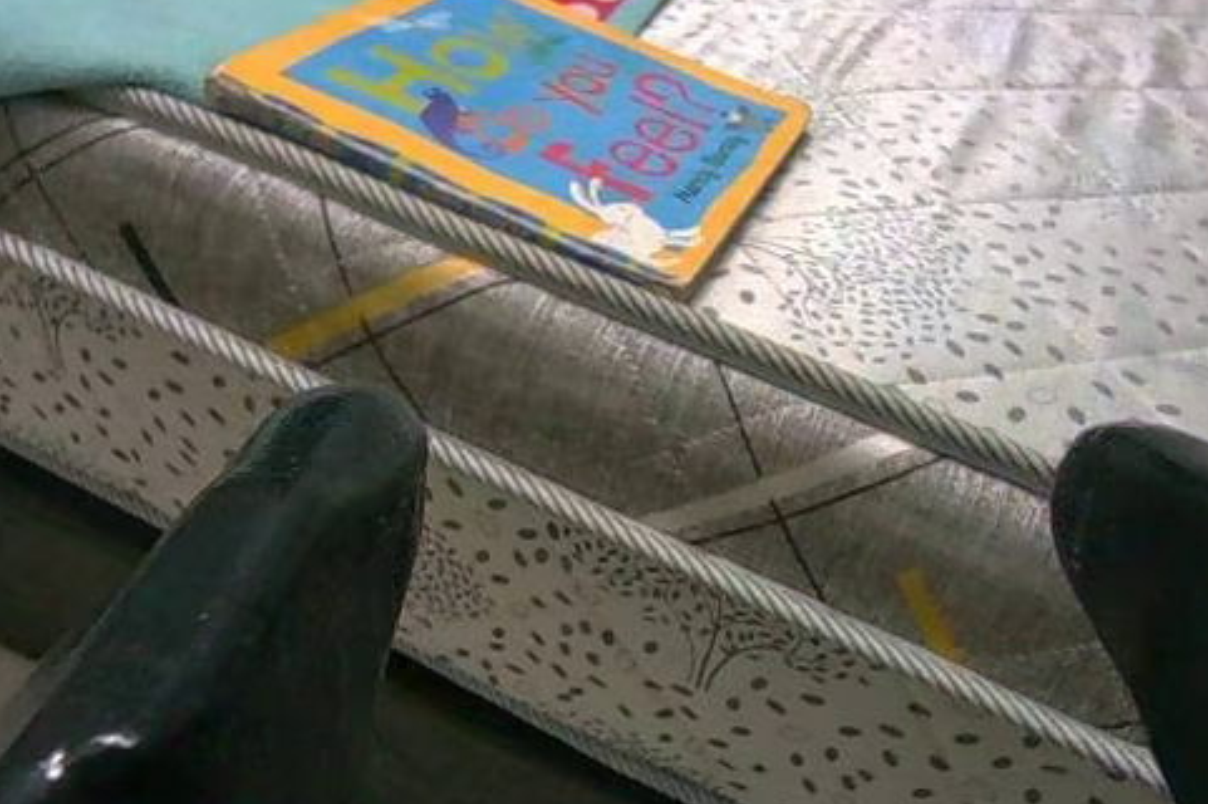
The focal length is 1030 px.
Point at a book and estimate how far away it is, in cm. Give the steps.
Position in the image: (458, 86)
Endpoints: (313, 25), (747, 205)
Apparent size = √((747 - 313)² + (205 - 25)²) = 470 px
True size ≈ 18.5 cm
Distance from the camera = focal length × true size / apparent size = 1030 × 18.5 / 470 = 40.5 cm
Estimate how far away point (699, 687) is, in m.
0.376
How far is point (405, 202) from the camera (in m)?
0.342
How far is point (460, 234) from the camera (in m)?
0.337
